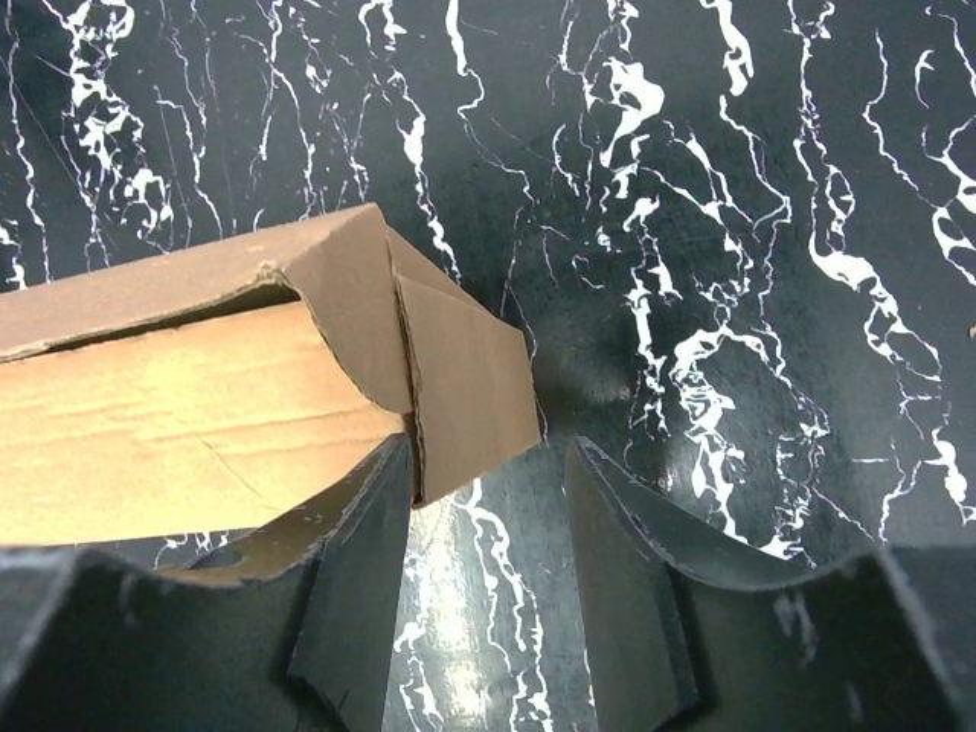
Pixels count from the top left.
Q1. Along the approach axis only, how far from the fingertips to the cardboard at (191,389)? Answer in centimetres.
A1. 2.4 cm

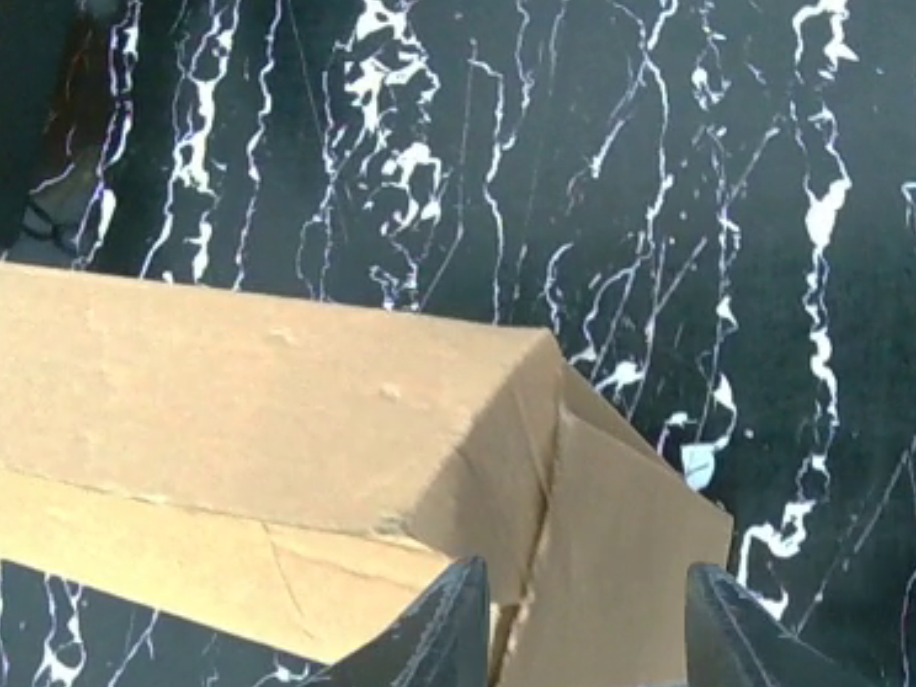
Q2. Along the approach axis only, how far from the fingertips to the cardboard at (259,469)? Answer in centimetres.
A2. 2.8 cm

